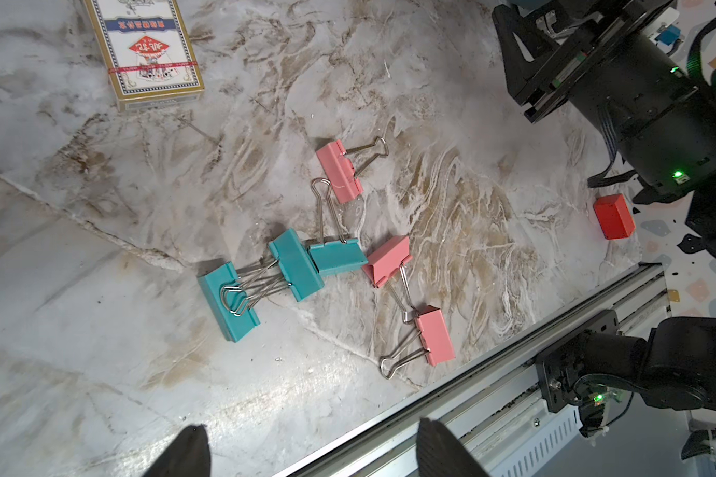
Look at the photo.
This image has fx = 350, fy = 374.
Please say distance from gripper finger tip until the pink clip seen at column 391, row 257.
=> 9.6 in
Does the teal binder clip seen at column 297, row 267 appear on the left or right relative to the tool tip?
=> left
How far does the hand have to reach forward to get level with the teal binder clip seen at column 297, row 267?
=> 6.9 in
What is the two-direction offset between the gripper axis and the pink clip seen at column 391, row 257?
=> right by 2.8 in and down by 2.8 in
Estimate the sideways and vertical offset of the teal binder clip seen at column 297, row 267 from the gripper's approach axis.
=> left by 0.5 in and down by 2.1 in
